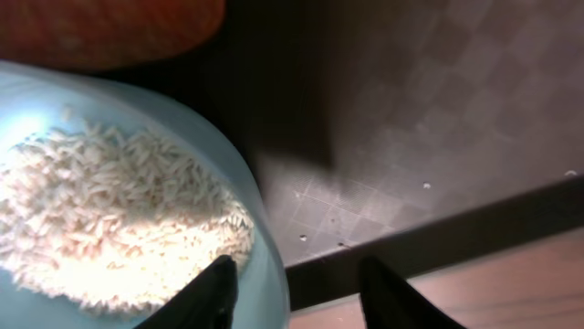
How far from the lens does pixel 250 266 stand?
113 millimetres

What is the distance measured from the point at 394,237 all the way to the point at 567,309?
10.8cm

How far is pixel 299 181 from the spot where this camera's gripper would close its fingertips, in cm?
3.3

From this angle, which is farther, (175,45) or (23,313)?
(23,313)

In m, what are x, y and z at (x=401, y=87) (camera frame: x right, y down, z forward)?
(0.036, -0.026, 0.099)

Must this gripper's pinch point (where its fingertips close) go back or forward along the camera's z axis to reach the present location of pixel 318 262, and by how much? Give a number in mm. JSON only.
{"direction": "forward", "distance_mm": 32}

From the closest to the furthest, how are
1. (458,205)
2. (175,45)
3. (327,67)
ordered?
(175,45)
(327,67)
(458,205)

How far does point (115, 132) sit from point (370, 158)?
8.9 cm

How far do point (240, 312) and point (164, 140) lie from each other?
6.8cm

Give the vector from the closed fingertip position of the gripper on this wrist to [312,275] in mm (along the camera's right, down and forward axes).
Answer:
(9, 13, 31)

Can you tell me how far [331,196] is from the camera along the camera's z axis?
0.115 meters

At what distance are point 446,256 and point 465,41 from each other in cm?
7.9

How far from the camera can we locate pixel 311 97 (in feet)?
0.327

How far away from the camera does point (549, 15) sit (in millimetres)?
90

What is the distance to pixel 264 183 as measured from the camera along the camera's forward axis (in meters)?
0.112

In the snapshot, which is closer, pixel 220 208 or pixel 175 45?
pixel 175 45

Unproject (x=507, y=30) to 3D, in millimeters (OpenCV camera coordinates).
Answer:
(67, -42, 92)

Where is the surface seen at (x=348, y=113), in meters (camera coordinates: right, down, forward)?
(0.019, -0.018, 0.102)

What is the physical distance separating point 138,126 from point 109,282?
0.065 metres

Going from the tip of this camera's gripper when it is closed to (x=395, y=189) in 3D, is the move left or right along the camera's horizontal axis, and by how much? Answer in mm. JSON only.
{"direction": "right", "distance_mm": 40}

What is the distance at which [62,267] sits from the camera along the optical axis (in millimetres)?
111

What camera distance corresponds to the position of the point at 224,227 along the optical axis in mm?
110

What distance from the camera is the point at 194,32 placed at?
74 millimetres

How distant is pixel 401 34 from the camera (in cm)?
9.2

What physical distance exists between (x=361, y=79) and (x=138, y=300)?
0.395 ft

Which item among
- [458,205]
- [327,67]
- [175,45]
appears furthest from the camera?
[458,205]
